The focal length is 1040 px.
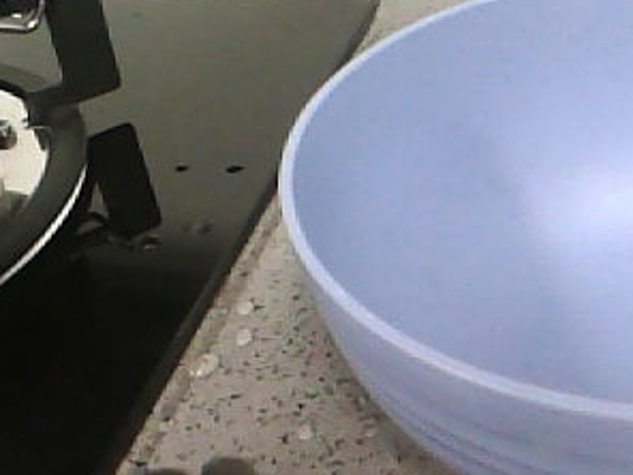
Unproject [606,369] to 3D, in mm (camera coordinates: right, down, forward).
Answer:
(69, 32, 260)

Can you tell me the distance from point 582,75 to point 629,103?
0.045ft

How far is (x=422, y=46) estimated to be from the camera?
27.0 centimetres

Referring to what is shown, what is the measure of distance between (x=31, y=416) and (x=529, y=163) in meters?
0.15

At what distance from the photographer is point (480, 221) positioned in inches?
11.41

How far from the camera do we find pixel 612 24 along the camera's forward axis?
0.901ft

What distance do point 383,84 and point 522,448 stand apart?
0.12 meters

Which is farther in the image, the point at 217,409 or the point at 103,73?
the point at 103,73

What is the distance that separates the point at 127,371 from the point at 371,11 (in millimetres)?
210

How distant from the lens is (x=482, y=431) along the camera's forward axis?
0.590 feet

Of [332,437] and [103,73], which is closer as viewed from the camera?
[332,437]

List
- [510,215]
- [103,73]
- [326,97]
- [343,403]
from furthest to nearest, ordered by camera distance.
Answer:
[103,73]
[510,215]
[343,403]
[326,97]

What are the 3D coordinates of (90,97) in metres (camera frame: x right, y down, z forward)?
(-0.083, -0.052, 0.381)

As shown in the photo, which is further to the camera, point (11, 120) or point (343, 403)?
point (11, 120)

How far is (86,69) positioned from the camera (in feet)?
1.22

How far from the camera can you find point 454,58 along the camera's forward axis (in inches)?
10.88

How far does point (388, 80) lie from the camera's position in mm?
265

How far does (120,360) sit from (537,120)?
0.13 metres

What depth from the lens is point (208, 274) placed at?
0.31m

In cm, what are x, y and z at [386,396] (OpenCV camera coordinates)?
(1.3, 3.0, 20.1)

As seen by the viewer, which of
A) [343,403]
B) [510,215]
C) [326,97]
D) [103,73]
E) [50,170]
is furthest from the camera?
[103,73]

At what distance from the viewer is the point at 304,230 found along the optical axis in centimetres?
21.3
